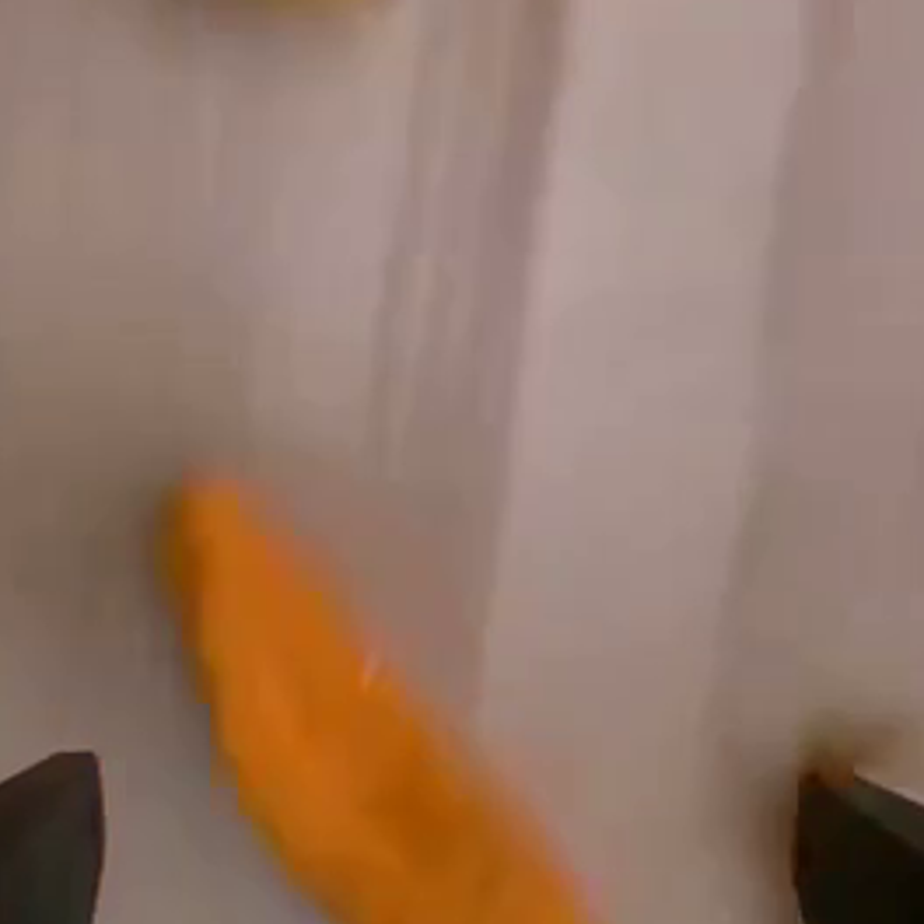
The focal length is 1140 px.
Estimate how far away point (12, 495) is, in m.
0.19
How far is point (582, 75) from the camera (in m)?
0.19
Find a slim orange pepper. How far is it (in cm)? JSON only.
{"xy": [379, 799], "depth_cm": 18.6}
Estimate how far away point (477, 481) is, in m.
0.20
